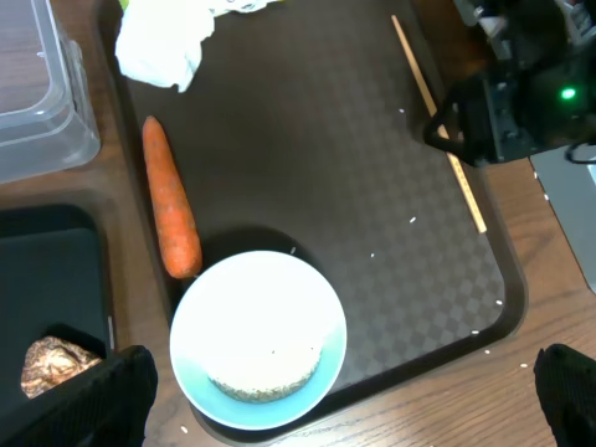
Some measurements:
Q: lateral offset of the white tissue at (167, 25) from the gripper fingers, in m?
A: 0.153 m left.
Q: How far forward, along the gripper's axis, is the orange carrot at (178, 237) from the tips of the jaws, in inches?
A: 7.7 in.
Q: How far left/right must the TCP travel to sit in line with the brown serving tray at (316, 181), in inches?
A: 1.1 in left.
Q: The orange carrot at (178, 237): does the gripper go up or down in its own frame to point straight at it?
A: Down.
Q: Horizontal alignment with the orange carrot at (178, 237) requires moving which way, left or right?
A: Left.
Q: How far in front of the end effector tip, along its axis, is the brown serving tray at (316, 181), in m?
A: 0.271 m.
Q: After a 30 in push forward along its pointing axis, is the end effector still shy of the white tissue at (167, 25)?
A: No.
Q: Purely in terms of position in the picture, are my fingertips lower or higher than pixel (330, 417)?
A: Higher.
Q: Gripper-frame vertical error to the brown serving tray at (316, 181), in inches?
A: 2.1 in down.
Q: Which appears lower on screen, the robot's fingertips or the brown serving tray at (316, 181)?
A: The robot's fingertips.
